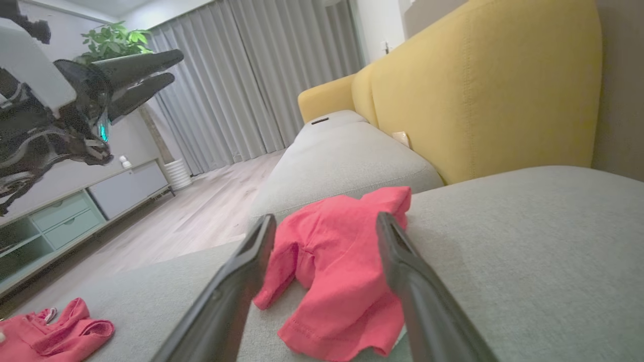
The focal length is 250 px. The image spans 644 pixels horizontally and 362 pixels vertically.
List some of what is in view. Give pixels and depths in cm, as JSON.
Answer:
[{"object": "garment", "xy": [337, 266], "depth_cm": 23.4}, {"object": "low cabinet", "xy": [65, 215], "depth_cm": 178.9}, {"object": "wood floor", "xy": [200, 215], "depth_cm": 197.1}]

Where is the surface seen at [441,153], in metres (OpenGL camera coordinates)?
(0.317, 0.128, -0.655)

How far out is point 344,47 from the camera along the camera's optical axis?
11.055 feet

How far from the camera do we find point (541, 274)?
218 millimetres

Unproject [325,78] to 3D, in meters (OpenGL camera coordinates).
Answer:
(0.044, 1.758, -3.520)

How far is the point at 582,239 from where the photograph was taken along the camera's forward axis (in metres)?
0.241

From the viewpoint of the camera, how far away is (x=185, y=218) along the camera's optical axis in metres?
2.046

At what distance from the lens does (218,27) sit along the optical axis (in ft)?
10.687

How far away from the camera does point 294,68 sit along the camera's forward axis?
3466 millimetres

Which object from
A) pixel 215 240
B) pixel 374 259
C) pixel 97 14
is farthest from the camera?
pixel 97 14

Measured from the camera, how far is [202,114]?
370.5cm

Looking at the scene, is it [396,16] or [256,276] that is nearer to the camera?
[256,276]

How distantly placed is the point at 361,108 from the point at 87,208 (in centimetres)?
238.7

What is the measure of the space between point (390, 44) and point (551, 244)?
85.40 inches

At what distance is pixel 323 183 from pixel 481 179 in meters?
0.385

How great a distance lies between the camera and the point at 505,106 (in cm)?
50.0

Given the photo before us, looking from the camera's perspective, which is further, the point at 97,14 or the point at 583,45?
the point at 97,14

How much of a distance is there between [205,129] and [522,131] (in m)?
4.081
